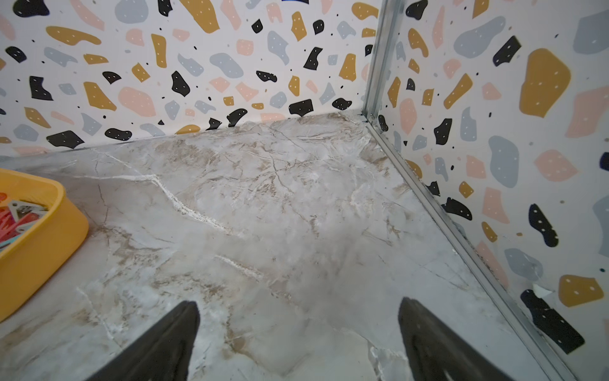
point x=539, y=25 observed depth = 8.0 in.
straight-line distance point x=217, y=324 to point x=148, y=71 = 16.2 in.
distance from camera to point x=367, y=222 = 11.8 in.
